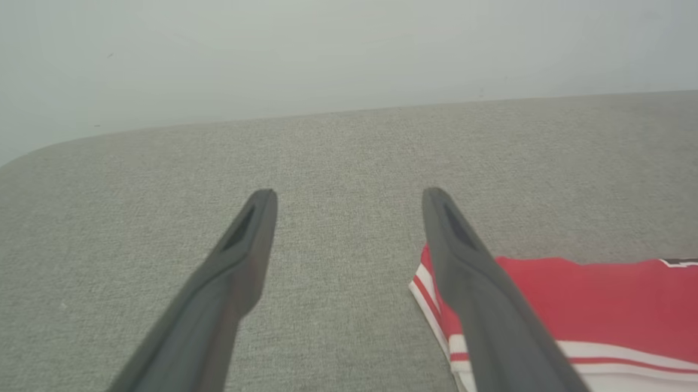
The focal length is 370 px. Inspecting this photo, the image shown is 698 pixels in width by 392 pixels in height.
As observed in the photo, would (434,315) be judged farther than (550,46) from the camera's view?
No

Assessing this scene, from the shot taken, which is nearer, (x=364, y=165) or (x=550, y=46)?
(x=364, y=165)

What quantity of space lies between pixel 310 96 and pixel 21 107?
0.45 m

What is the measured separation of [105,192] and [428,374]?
0.30 m

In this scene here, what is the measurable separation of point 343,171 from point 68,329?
0.21 m

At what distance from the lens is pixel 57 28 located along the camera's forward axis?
19.67 inches

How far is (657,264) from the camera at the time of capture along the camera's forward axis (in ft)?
0.72

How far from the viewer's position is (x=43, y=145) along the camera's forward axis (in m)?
0.61

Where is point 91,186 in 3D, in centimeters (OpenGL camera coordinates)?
(-23.1, 0.8, -33.6)

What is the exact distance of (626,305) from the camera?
200mm

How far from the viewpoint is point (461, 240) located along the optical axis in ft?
0.28

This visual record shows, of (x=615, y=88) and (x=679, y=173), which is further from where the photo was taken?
(x=615, y=88)

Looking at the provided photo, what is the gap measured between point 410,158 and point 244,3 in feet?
1.15

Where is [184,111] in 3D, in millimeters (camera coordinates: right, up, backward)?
(-263, 136, -591)

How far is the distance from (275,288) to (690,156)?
0.38 meters

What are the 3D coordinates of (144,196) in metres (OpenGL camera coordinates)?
(-0.171, 0.000, -0.314)

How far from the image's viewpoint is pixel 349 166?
1.079 ft

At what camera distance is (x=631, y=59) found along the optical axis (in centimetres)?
60.4

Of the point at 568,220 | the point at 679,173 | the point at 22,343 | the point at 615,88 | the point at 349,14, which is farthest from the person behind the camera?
the point at 615,88

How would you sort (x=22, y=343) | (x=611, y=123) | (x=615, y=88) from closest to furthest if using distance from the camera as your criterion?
(x=22, y=343) < (x=611, y=123) < (x=615, y=88)

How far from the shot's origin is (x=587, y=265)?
8.82 inches

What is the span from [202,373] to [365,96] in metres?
0.57

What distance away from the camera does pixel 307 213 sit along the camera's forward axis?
0.921 ft
